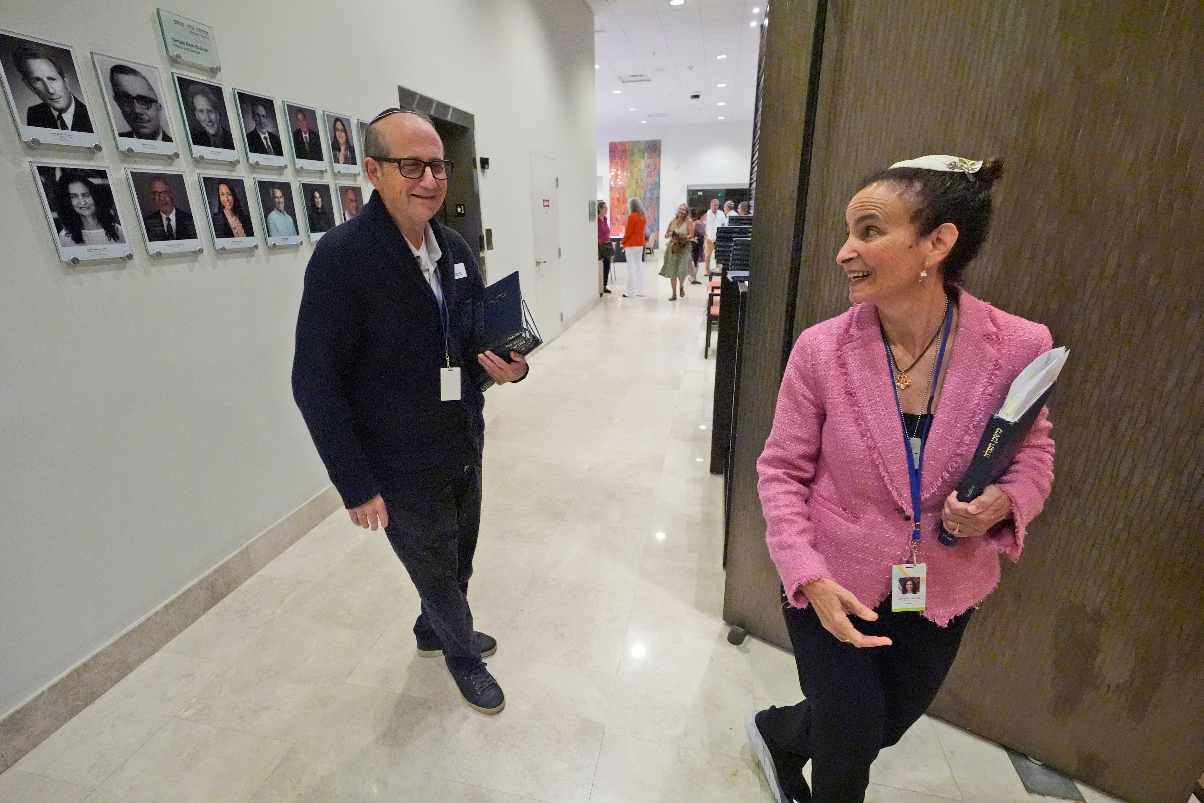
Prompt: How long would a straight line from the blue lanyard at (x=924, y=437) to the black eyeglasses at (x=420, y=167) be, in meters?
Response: 1.11 metres

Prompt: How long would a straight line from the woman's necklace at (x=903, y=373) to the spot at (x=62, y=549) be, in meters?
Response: 2.10 metres

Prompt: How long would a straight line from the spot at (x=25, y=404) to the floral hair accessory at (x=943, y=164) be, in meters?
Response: 2.10 metres

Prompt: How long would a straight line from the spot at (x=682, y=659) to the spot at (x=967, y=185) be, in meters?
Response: 1.47 metres

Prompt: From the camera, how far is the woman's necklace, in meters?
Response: 1.09 metres

